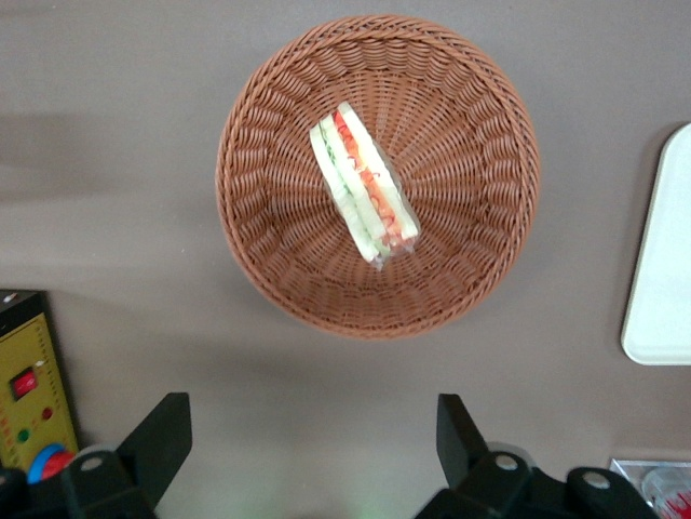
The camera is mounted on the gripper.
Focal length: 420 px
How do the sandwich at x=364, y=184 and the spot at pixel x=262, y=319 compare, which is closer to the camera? sandwich at x=364, y=184
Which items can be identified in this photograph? The photograph shows a wrapped sandwich, a round woven basket, part of a white tray, a yellow control box with a red button, a partly visible clear object with red markings, and black gripper jaws.
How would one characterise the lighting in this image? Soft indoor lighting with diffuse shadows.
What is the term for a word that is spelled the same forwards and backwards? Such a word is called a palindrome.
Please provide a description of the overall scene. A round brown woven basket rests on a plain grey surface and holds a sandwich in clear wrapping. A white tray is partly visible on the right, while a yellow control box with buttons appears on the left. Black gripper jaws extend into view from the bottom edge.
